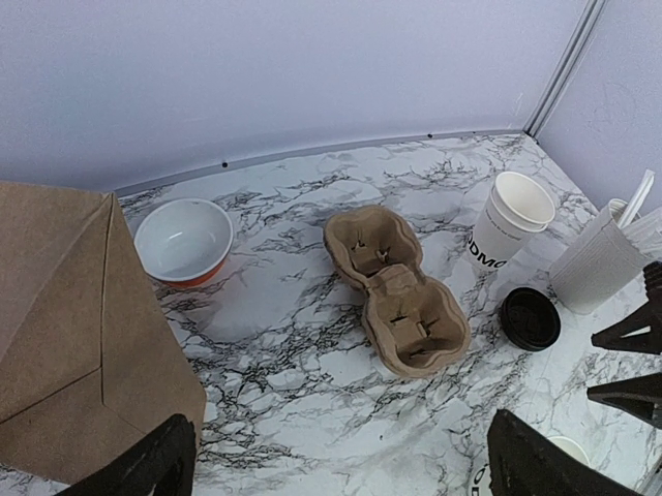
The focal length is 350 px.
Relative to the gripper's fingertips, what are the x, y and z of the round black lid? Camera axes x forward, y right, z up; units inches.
(12.8, 10.2, -1.3)

